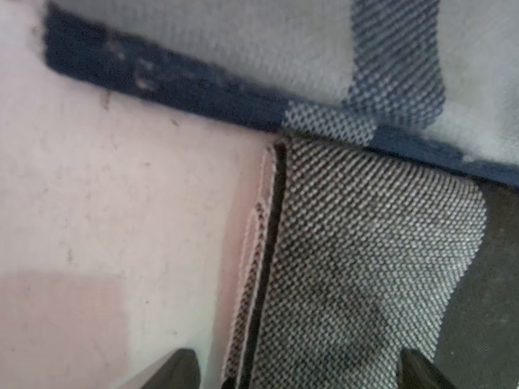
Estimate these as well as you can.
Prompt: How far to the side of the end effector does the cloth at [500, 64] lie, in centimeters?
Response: right 6.7

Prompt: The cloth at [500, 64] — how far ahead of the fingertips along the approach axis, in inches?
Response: 1.6

